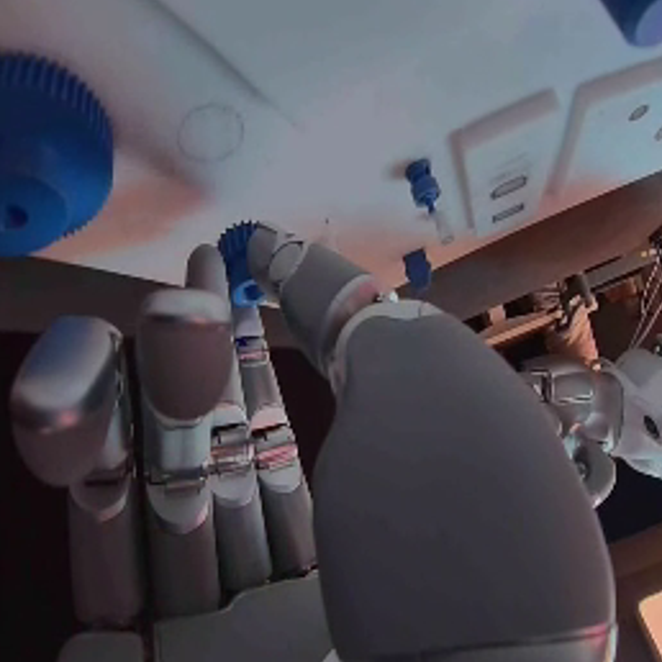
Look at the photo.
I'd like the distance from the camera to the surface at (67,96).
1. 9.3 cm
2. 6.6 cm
2. 6.6 cm
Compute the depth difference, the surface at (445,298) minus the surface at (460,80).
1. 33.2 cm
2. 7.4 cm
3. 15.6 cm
1. 33.2 cm
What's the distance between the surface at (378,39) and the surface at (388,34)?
0.3 cm
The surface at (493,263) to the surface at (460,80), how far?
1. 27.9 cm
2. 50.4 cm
1. 27.9 cm
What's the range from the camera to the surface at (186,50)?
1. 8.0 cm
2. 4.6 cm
1. 8.0 cm
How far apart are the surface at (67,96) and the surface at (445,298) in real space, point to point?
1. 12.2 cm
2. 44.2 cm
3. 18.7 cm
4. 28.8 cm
2. 44.2 cm
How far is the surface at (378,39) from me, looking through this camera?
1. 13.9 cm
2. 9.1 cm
2. 9.1 cm
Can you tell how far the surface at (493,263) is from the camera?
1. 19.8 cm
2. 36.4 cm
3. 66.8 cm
2. 36.4 cm
